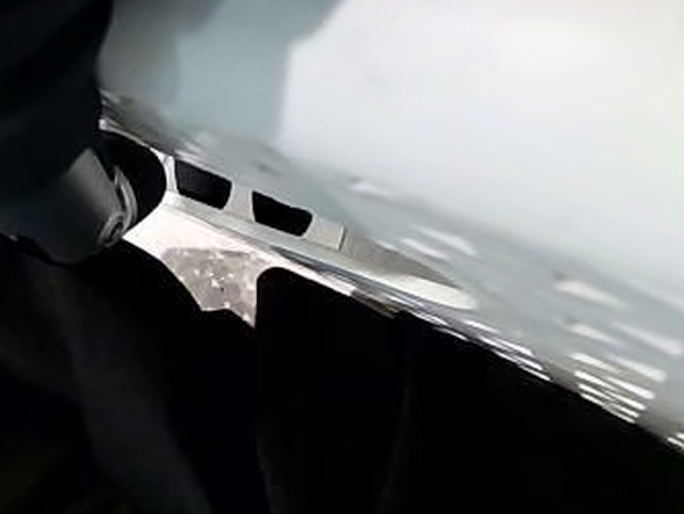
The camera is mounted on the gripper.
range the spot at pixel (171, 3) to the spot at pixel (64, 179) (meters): 0.034
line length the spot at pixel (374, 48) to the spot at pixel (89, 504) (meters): 0.114
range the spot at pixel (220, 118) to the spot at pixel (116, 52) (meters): 0.016
